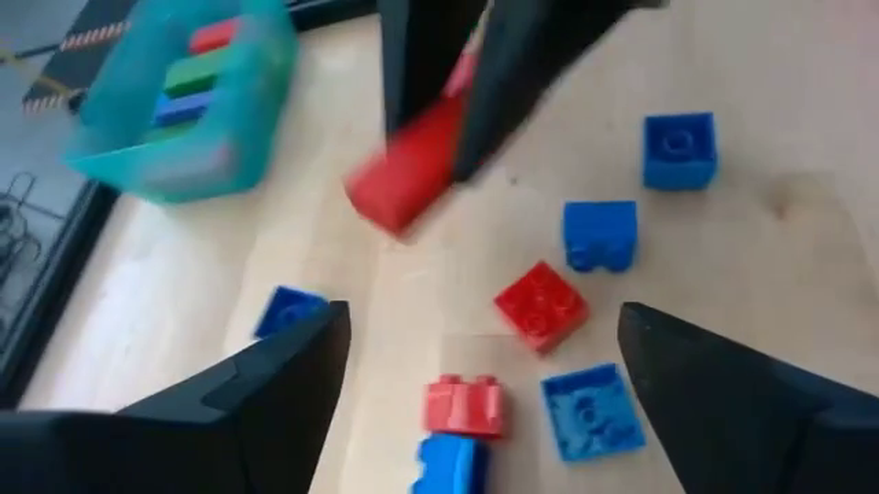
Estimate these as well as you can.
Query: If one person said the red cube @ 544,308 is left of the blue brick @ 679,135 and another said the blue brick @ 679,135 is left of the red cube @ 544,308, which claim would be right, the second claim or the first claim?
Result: the first claim
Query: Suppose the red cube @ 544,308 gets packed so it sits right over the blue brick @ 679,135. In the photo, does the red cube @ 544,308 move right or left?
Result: right
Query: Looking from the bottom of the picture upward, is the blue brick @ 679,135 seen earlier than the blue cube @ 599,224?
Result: no
